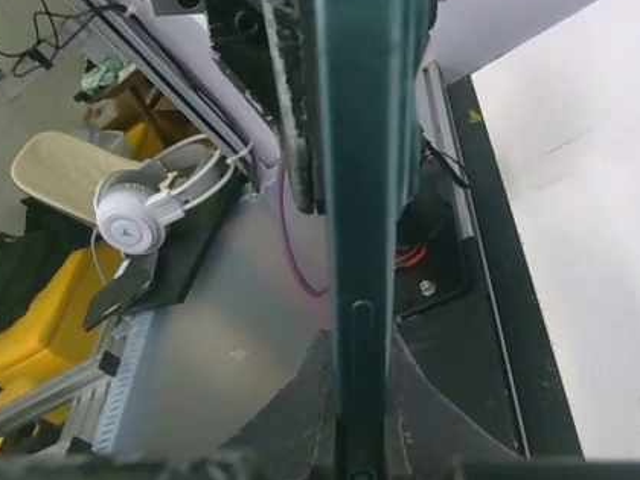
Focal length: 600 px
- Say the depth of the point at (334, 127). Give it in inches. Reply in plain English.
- The z-distance from the camera to the point at (334, 127) is 2.6in.
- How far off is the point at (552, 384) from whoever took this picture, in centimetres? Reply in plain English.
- From where the picture was taken, the point at (552, 384) is about 38.1cm away.
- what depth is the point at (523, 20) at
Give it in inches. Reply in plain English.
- The point at (523, 20) appears at a camera distance of 29.0in.
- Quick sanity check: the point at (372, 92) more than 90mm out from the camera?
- Nope
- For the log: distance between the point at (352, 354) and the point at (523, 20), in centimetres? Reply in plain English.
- Measured in 3D, the distance from the point at (352, 354) to the point at (523, 20) is 75.2cm.
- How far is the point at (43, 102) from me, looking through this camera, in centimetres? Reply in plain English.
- Looking through the camera, the point at (43, 102) is about 284.3cm away.
